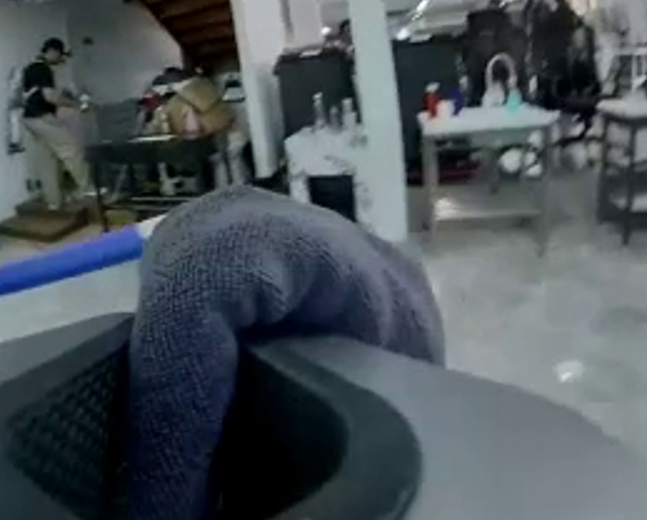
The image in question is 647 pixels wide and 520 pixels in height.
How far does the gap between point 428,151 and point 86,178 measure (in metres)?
2.906

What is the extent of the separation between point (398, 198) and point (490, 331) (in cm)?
102.5

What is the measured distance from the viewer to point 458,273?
2283 millimetres

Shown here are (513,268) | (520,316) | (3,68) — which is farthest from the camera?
(3,68)

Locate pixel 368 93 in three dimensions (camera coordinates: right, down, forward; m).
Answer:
(0.319, -0.984, 2.243)

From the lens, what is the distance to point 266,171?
9.451 ft

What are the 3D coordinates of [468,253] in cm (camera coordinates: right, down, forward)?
(87.9, -1.1, 245.1)

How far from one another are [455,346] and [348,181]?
972 mm

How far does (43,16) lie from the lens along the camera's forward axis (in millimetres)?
2907

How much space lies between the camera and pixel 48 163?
2.798 metres

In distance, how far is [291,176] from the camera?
84.80 inches

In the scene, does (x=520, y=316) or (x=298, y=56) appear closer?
(x=520, y=316)

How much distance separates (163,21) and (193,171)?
2098 millimetres

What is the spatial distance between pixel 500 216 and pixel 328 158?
114.6cm

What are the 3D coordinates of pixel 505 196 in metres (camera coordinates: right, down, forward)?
(1.224, -0.358, 2.592)

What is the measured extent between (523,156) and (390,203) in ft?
3.812

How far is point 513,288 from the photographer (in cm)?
209.7

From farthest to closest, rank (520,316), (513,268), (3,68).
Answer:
(3,68), (513,268), (520,316)

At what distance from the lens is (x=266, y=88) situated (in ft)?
8.914

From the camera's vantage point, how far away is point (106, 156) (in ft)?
7.942

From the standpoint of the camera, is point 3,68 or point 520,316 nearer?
point 520,316

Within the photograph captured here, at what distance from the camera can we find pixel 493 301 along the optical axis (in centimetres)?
202.1
